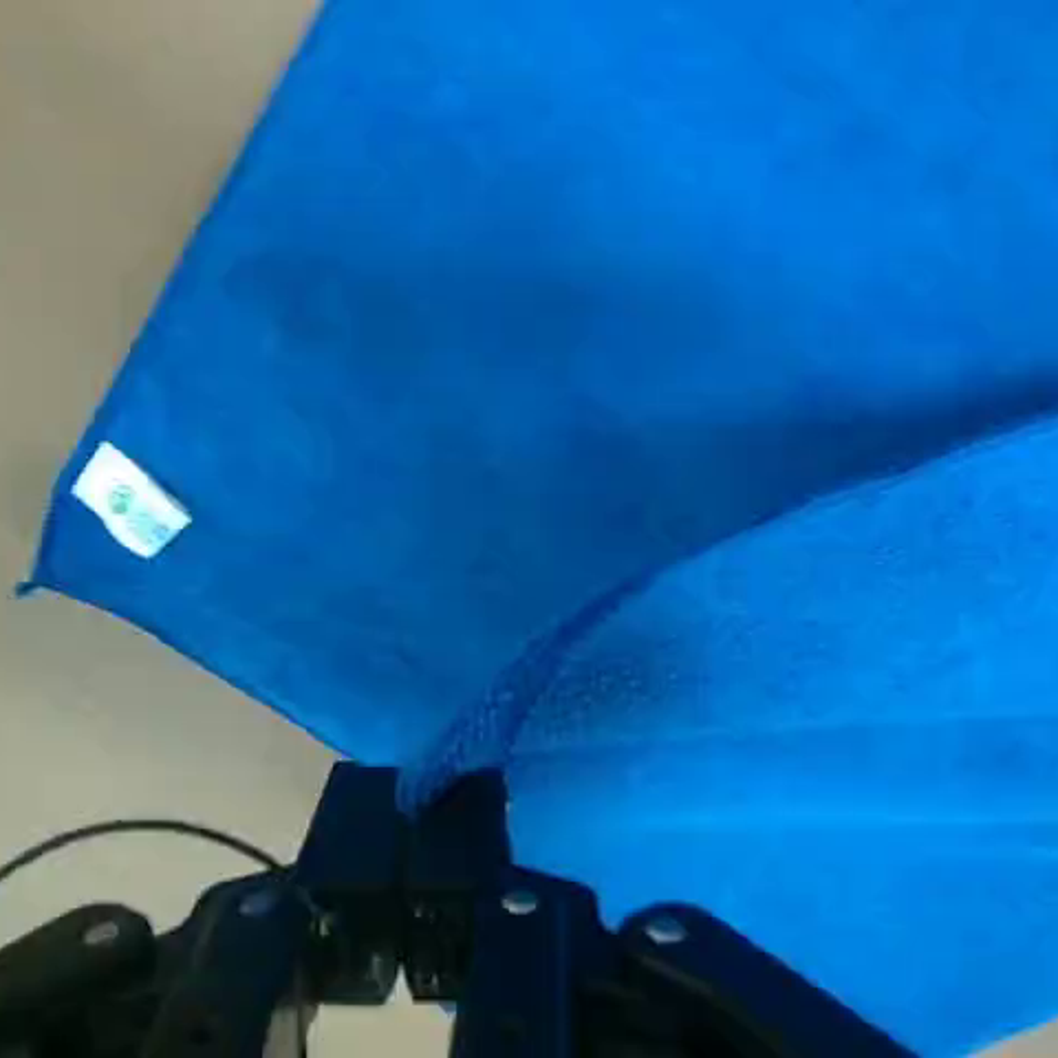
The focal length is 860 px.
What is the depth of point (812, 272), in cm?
21.0
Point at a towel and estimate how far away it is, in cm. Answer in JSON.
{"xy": [686, 331], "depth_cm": 22.1}
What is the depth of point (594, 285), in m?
0.219
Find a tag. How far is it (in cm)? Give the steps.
Pixel: (133, 501)
Edges: (84, 464), (171, 542)
Span in pixels = sqrt((171 - 84)^2 + (542 - 464)^2) = 117 px
Real span ≈ 3.6 cm
Distance = focal length * real span / span in pixels = 860 * 3.6 / 117 = 26.5 cm
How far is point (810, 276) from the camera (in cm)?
21.0
